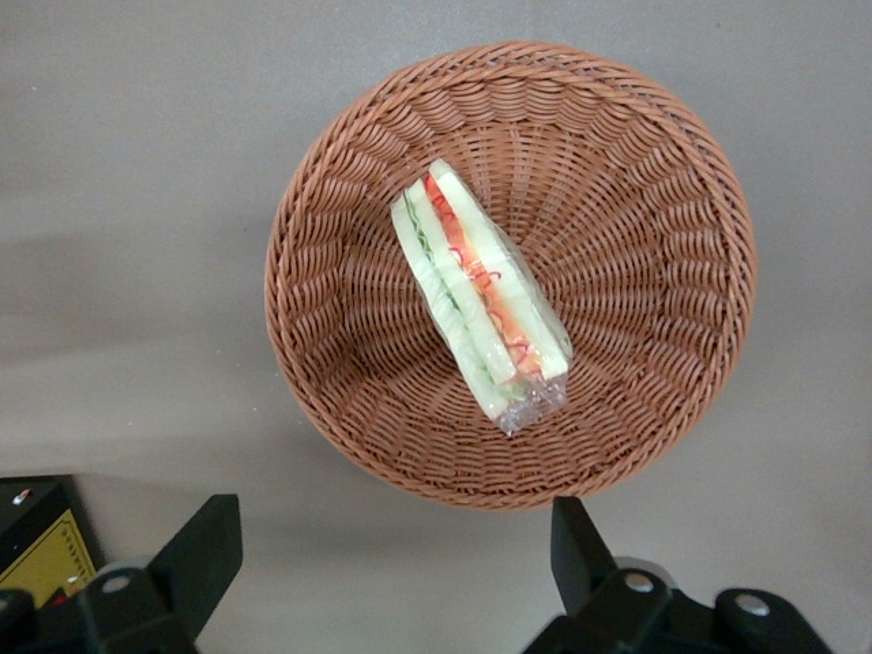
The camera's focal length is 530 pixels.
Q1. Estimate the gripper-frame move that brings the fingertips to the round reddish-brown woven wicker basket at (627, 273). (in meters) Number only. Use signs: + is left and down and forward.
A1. (-0.137, -0.061, 0.197)

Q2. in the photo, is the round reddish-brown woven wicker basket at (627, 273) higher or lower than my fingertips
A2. higher

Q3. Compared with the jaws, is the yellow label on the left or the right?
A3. left

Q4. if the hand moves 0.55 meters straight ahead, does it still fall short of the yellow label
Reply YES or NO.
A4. NO

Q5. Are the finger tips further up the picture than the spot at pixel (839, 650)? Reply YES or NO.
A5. YES

